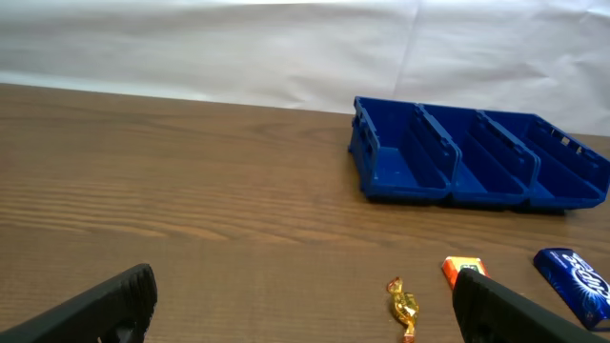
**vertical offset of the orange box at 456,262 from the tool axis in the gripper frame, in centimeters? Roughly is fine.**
The gripper's vertical error to the orange box at 456,262, expressed in its own frame, is 14 cm down.

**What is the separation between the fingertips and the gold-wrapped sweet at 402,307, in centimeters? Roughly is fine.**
The fingertips are 20 cm from the gold-wrapped sweet at 402,307.

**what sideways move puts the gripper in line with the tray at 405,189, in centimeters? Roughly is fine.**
From here, 11 cm right.

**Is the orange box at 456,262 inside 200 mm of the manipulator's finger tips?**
no

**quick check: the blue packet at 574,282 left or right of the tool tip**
Right!

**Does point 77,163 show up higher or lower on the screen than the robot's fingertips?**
In the picture, point 77,163 appears higher than the robot's fingertips.

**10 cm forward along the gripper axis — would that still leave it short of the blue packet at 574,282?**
yes

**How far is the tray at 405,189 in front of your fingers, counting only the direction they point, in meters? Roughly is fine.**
The tray at 405,189 is 0.26 m ahead.

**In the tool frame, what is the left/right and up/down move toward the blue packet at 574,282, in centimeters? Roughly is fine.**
The sideways and vertical offset from the gripper's axis to the blue packet at 574,282 is 25 cm right and 14 cm down.

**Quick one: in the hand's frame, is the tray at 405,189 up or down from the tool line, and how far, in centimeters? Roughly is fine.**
The up/down move of the end effector in its own frame that lines it up with the tray at 405,189 is 11 cm down.

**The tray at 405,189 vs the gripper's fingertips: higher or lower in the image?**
In the image, the tray at 405,189 appears higher than the gripper's fingertips.

